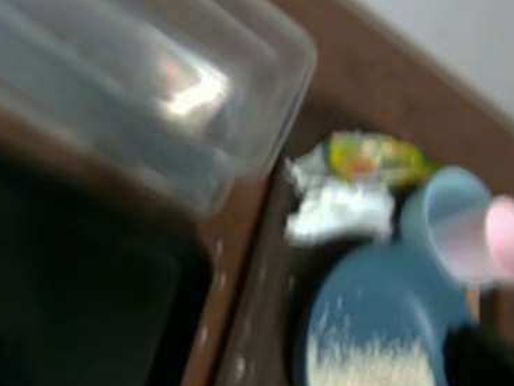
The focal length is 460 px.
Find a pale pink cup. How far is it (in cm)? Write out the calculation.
Pixel: (485, 239)
Opposite edges: (473, 209), (504, 285)
Size in the image = √((504 − 473)² + (285 − 209)²) = 82 px
Real size ≈ 7.4 cm
Distance from the camera = focal length × real size / size in the image = 460 × 7.4 / 82 = 41.5 cm
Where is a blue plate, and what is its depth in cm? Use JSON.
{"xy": [385, 294], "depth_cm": 43.1}
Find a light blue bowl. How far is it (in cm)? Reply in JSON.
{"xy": [454, 191], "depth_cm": 47.3}
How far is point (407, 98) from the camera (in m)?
0.55
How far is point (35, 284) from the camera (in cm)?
29.9
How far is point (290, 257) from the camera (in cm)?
40.1
